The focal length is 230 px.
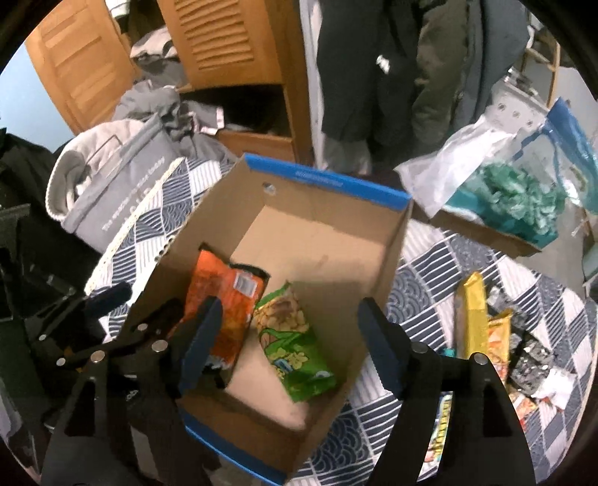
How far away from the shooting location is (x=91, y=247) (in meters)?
0.410

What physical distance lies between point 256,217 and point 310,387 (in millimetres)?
271

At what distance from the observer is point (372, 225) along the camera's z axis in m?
0.290

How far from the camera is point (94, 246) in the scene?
406 millimetres

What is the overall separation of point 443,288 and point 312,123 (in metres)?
0.539

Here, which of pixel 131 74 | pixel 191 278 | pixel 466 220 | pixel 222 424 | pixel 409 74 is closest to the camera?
pixel 222 424

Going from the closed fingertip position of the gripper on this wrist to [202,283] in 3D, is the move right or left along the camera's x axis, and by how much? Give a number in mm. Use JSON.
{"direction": "left", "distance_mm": 100}

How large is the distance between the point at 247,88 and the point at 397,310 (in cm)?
95.2

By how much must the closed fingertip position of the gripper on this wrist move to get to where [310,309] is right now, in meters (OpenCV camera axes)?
(0.026, 0.051, 0.161)

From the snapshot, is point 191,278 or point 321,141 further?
point 321,141

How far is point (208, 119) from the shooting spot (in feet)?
2.625

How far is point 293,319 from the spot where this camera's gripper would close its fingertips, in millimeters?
126

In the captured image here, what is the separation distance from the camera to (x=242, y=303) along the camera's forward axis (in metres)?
0.266

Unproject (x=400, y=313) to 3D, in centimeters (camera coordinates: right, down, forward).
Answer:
(14.0, 9.0, 25.8)

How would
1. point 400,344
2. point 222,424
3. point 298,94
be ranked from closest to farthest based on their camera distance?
point 400,344 < point 222,424 < point 298,94

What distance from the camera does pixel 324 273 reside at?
1.027 feet

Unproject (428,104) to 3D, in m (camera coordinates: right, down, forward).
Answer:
(0.262, -0.258, 0.319)

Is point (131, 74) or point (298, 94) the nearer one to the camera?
point (298, 94)

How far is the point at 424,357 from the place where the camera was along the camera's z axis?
0.066 m

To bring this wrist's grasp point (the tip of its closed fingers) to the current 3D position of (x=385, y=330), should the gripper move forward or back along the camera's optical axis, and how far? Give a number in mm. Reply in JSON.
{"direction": "back", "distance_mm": 45}

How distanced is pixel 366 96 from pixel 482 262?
39.0cm

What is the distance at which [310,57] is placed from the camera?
430 millimetres

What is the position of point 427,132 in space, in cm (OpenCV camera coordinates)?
(27.8, -22.1, 36.6)

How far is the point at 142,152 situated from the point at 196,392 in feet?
1.655

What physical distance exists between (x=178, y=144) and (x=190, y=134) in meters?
0.076

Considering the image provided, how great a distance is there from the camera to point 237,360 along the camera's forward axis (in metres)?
0.266

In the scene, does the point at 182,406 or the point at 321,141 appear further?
the point at 321,141
